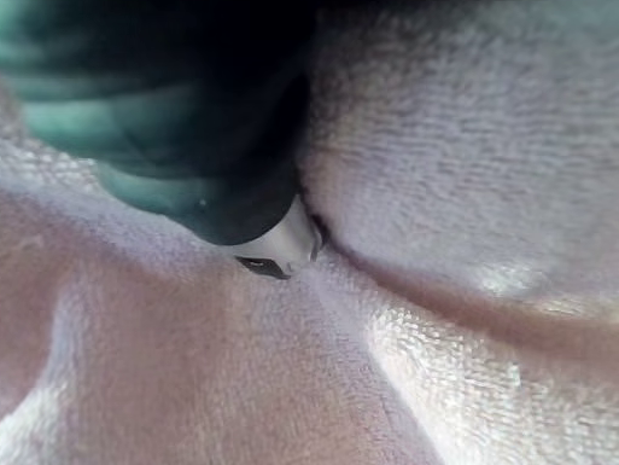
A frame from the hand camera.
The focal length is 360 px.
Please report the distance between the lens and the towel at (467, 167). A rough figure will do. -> Around 3 inches
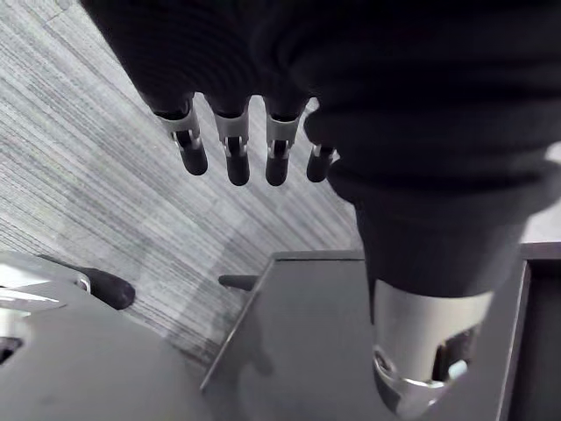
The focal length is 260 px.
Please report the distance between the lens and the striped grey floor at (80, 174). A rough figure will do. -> Around 21 inches
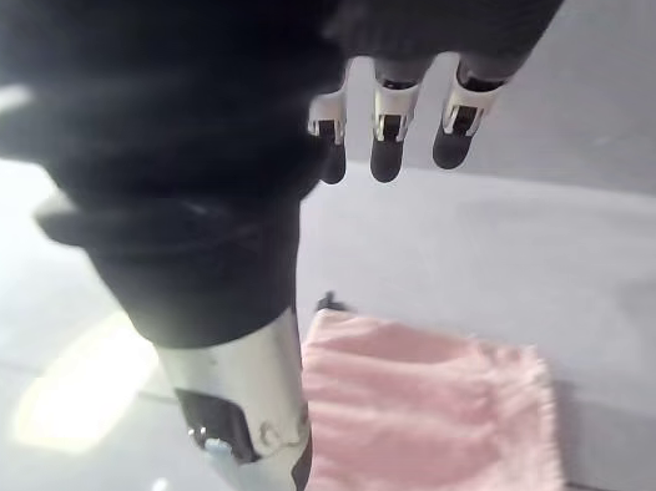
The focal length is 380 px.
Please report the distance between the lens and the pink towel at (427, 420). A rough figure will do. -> Around 21 inches
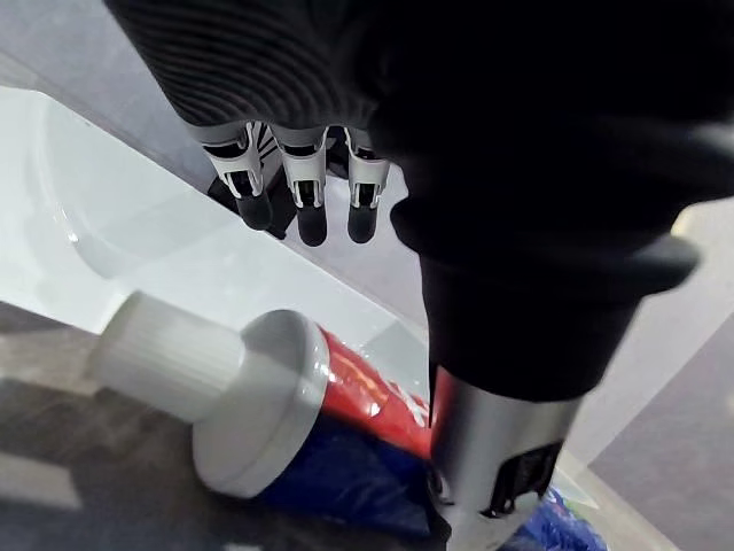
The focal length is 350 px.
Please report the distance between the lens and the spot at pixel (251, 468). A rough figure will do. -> Around 3 inches
